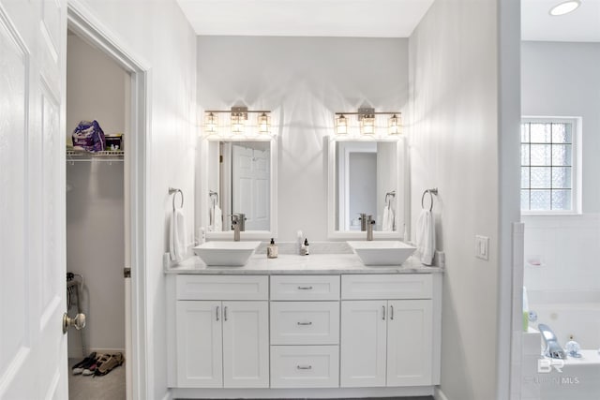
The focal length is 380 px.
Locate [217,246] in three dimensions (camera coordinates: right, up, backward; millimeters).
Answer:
(-596, -336, -2732)

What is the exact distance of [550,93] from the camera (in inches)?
119

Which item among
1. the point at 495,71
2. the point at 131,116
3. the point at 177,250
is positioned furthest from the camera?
the point at 177,250

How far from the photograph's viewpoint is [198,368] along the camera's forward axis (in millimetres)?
2527

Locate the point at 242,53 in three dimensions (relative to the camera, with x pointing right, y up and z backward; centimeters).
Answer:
(-48, 121, -316)

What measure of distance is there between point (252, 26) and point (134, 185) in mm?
1659

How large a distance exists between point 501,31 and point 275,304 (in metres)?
1.99

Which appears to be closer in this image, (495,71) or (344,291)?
(495,71)

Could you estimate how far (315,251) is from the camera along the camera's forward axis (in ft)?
10.4

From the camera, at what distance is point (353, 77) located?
3189mm

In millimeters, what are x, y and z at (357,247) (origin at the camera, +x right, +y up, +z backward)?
(409, -339, -2699)

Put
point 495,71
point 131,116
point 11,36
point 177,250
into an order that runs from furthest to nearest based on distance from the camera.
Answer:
point 177,250 → point 131,116 → point 495,71 → point 11,36

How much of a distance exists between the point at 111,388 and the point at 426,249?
241 centimetres

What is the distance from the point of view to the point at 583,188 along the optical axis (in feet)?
9.96

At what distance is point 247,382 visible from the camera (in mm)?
2533

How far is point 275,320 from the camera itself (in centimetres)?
253

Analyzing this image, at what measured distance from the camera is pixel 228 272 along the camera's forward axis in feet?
8.21

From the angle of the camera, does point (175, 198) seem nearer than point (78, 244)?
Yes

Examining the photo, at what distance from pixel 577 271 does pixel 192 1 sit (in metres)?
3.56

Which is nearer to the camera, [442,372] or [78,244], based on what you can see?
[442,372]

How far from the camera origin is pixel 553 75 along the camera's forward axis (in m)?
3.01

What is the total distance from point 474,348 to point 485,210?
75 cm

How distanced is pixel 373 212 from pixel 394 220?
185 mm
